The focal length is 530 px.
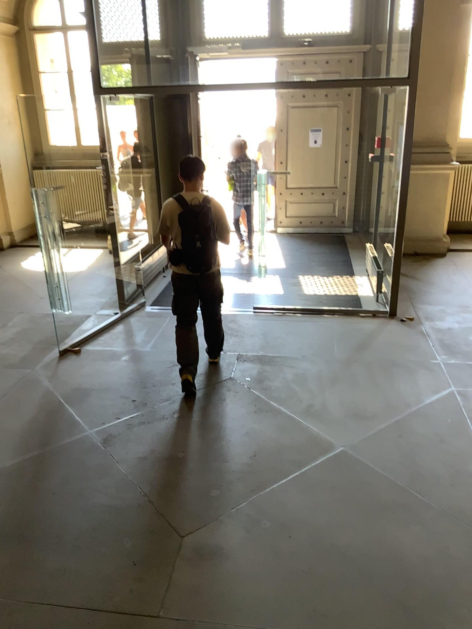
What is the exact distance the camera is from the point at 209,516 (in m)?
2.90

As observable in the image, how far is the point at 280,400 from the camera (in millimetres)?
4031

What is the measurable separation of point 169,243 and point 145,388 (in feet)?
3.90

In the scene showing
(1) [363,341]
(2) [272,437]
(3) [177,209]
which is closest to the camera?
(2) [272,437]

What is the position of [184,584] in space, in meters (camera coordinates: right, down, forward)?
(-0.24, 1.32, 2.49)

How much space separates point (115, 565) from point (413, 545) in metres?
1.51

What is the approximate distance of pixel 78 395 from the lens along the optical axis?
4.13 metres

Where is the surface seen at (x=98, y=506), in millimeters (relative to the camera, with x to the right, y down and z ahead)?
(-779, 1132, 2994)

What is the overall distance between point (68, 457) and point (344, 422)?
74.3 inches

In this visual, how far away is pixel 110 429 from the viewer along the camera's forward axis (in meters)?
3.70

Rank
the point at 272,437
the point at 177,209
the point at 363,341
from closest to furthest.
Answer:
the point at 272,437 → the point at 177,209 → the point at 363,341

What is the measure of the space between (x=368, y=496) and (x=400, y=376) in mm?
1529

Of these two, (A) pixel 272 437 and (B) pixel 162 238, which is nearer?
(A) pixel 272 437

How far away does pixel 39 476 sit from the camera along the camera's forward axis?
322 cm

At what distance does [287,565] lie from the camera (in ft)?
8.49

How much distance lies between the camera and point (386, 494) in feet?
9.95

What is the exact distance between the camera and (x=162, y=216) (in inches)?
158

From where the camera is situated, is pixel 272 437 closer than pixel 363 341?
Yes

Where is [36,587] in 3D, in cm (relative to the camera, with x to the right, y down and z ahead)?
(-94, 133, 250)

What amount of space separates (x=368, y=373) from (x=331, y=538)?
6.12 feet

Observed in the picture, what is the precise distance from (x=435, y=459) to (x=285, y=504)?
3.42 ft

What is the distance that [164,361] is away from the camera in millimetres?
4684
